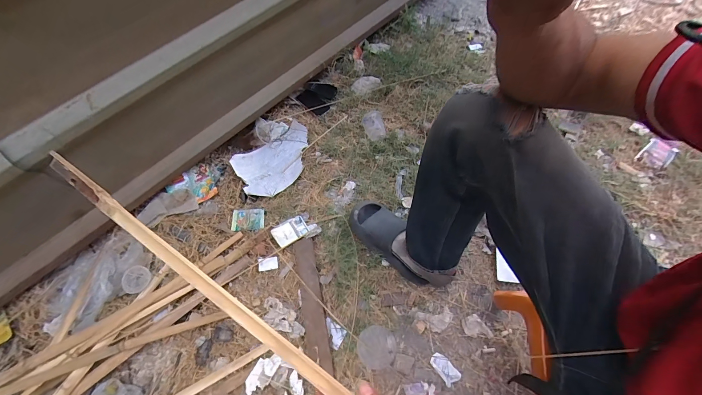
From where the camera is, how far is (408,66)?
1045 mm

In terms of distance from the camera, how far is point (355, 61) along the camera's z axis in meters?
1.109

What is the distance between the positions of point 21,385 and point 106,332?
0.549ft

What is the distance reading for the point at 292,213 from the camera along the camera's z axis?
881 millimetres

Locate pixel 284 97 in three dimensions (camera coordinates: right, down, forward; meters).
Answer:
(-0.240, -0.359, 1.059)

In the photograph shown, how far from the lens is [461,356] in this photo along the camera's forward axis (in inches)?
28.13

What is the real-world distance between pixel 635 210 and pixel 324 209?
879mm

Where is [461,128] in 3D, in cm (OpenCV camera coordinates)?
(14.2, -8.9, 38.0)

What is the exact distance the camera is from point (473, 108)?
14.49 inches

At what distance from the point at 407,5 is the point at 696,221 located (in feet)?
3.816

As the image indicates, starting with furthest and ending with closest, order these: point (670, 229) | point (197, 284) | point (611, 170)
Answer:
point (611, 170), point (670, 229), point (197, 284)

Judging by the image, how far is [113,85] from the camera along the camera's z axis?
67.2cm

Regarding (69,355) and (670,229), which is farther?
(670,229)

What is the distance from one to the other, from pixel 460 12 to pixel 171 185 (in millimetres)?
1331

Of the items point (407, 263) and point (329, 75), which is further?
point (329, 75)

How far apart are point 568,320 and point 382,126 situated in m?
0.720

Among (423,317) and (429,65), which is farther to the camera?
(429,65)

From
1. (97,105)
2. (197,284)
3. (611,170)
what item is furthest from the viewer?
(611,170)

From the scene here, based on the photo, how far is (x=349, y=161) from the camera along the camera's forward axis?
3.098 feet

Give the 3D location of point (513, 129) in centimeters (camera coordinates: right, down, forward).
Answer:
(19.7, -8.2, 35.9)

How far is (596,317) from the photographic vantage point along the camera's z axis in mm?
389

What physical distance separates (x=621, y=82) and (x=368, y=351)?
692 millimetres

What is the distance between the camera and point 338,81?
1.089 meters
